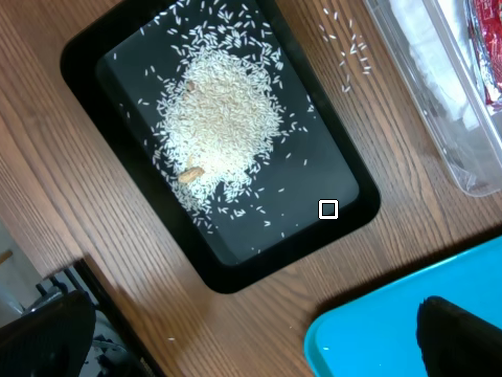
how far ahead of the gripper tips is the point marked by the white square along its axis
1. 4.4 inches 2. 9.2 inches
2
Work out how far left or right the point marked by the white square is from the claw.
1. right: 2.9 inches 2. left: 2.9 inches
1
